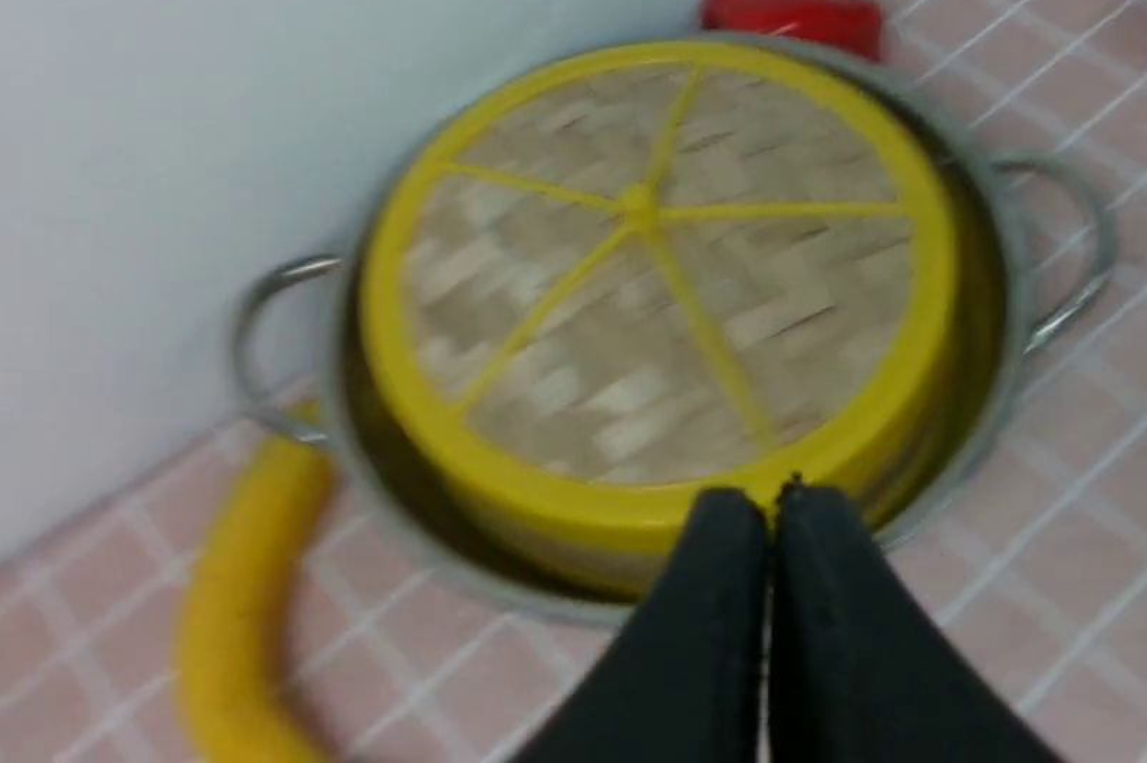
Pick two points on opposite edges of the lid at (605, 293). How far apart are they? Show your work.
Real size ≈ 20.9 cm
Edge pixels: (369, 347), (949, 217)
Size in pixels = √((949 − 369)² + (347 − 217)²) = 594 px
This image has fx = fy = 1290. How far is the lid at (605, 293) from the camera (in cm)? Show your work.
Distance from the camera = focal length × real size ÷ size in pixels = 1290 × 20.9 ÷ 594 = 45.4 cm
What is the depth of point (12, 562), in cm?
52.9
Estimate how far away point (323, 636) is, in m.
0.491
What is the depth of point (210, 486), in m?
0.539
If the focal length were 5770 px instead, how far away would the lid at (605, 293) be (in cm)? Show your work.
Distance from the camera = focal length × real size ÷ size in pixels = 5770 × 20.9 ÷ 594 = 203.0 cm
